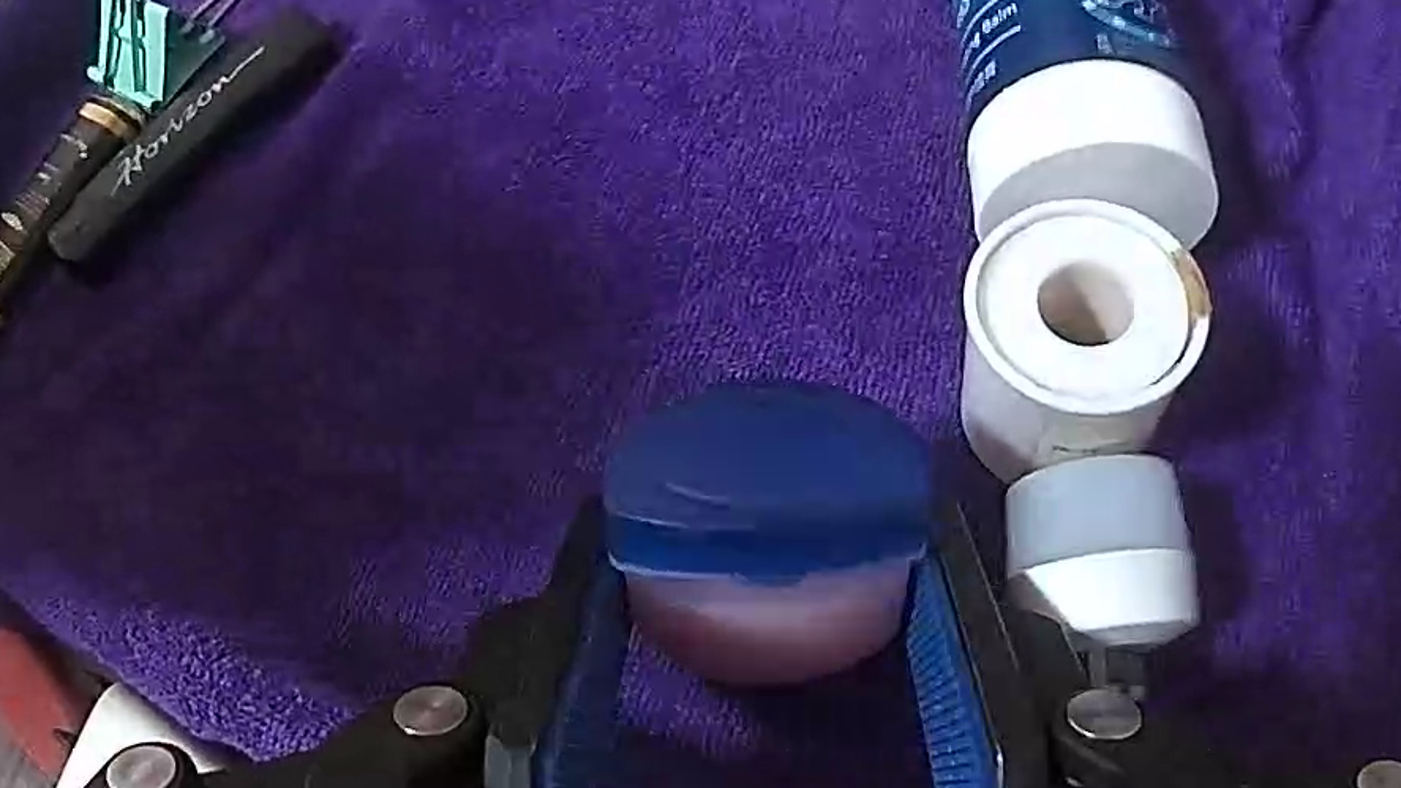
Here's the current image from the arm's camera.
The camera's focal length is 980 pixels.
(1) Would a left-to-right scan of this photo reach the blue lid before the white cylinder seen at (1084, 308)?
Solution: yes
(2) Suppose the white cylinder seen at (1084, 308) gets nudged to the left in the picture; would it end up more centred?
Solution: yes
